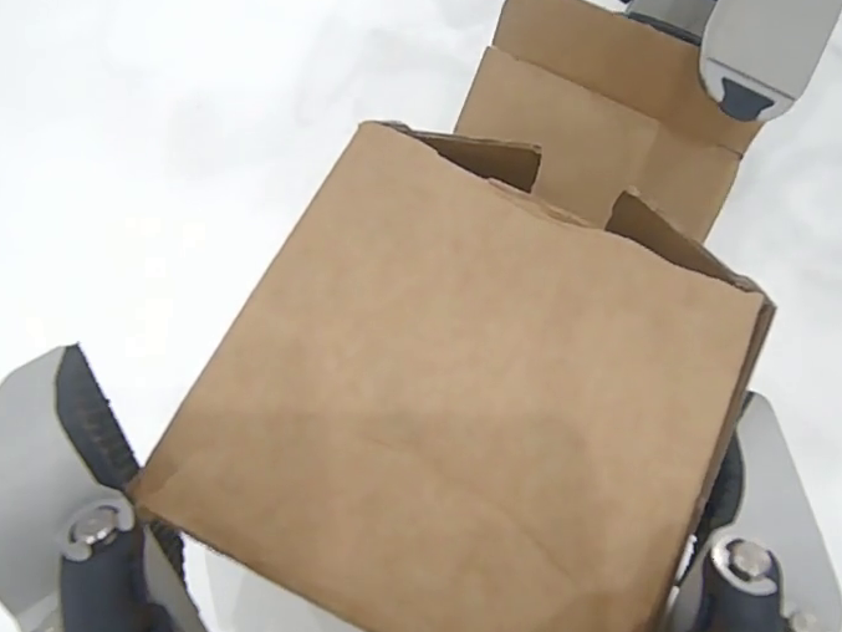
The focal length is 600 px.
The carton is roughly 8 cm across.
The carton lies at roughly 9 cm from the camera.
